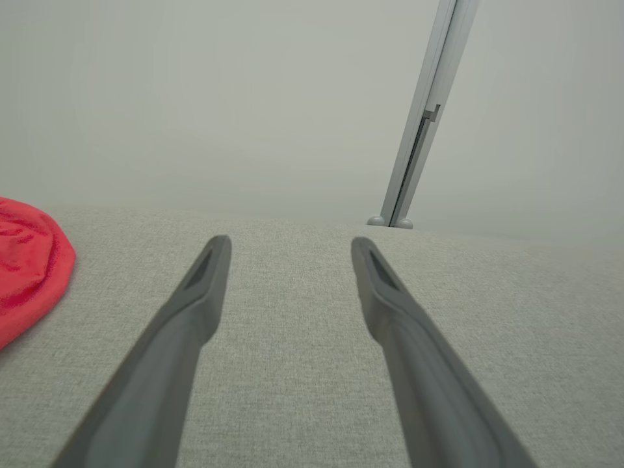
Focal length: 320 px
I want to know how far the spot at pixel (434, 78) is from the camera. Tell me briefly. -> 24.1 inches, roughly.
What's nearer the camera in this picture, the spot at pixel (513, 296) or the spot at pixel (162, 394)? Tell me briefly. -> Going with the spot at pixel (162, 394).
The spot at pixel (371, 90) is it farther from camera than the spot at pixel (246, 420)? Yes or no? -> Yes.
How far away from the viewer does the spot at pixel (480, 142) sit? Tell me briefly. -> It's 26.6 inches away.
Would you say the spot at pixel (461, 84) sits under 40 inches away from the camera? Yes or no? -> Yes.
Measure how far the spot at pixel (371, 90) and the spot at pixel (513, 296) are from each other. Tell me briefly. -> About 17.9 inches, straight-line.
